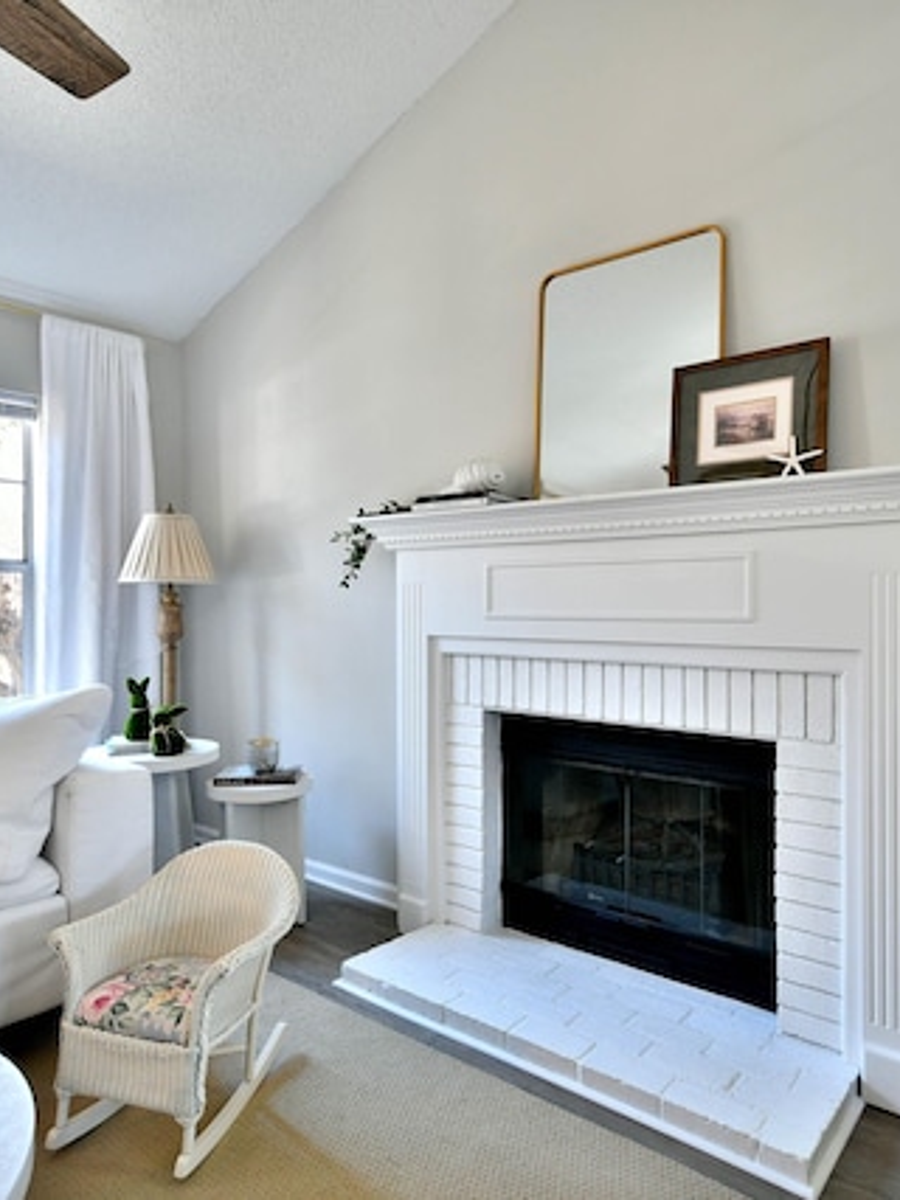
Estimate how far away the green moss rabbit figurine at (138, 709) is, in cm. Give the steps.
Edge pixels: (138, 678), (136, 741)
Actual span: about 25.4 cm
Span in the image = sqrt((138 - 136)^2 + (741 - 678)^2) = 63 px
Focal length: about 780 px
Depth = focal length * actual span / span in the image = 780 * 25.4 / 63 = 314.5 cm
